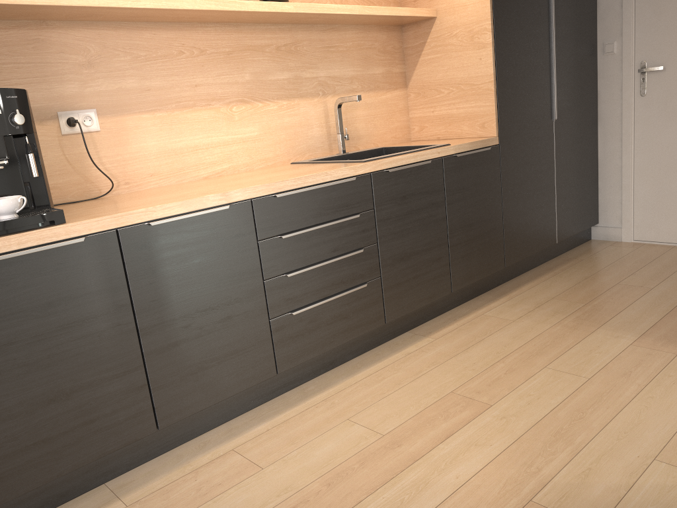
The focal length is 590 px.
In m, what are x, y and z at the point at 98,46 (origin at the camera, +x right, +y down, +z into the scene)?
(-0.93, -0.80, 2.27)

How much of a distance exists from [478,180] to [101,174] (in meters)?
1.82

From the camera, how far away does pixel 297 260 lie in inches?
89.8

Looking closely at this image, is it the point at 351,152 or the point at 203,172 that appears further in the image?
the point at 351,152

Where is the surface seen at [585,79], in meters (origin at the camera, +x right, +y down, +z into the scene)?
(1.57, -1.11, 3.74)

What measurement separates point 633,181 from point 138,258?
330 centimetres

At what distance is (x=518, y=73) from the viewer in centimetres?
321

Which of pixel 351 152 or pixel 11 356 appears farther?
pixel 351 152

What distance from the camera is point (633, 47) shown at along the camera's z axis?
3.66 meters

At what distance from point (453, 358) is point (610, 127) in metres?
2.29

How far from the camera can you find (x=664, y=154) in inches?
145

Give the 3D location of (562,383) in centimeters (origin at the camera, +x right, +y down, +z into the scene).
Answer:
(84, 48, 219)

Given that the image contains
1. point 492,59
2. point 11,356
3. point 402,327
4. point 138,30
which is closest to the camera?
point 11,356

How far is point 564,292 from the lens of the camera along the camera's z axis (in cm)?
315

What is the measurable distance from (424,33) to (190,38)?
1.40m

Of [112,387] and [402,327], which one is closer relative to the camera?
[112,387]

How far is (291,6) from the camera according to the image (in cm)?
255

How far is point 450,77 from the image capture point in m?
3.25

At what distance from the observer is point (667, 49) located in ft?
11.6

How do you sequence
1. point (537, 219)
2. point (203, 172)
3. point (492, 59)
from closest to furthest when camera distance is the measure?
point (203, 172) → point (492, 59) → point (537, 219)

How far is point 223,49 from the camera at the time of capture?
104 inches

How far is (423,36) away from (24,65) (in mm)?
2085

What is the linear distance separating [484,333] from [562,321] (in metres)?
0.38
